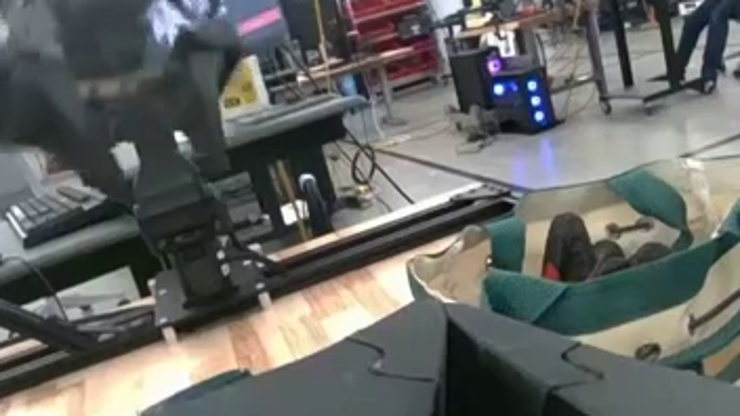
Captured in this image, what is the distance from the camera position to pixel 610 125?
4.52 m

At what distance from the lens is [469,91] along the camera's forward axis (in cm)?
546.4

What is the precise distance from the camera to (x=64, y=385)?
68.3 centimetres

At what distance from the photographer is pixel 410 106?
19.506 feet

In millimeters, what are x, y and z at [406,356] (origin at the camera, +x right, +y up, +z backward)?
(4, -16, -72)

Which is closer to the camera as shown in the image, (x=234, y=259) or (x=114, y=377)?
(x=114, y=377)

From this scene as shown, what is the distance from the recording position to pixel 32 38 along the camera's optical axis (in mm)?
362

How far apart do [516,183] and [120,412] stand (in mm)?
3442

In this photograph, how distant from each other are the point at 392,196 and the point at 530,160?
0.89m

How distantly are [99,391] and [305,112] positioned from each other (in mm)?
655

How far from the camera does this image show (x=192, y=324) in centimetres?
73.2

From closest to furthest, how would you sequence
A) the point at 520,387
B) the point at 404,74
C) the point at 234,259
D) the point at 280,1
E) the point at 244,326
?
the point at 520,387 → the point at 244,326 → the point at 234,259 → the point at 280,1 → the point at 404,74

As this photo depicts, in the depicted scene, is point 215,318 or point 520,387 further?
point 215,318

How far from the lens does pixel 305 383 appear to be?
0.06 m

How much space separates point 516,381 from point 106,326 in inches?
29.95

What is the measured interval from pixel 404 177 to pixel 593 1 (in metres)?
1.85

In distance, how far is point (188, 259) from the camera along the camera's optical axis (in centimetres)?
73.8

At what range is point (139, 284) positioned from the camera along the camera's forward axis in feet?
3.52

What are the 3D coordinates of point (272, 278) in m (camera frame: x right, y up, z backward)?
(-0.112, -0.081, -0.786)

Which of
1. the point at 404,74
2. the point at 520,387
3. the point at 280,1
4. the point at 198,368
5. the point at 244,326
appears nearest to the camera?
the point at 520,387

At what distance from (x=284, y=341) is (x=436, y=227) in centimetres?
25.3

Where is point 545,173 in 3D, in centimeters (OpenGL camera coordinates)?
(100.6, 19.8, -388.4)

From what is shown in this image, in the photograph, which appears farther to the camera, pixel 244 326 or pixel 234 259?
pixel 234 259
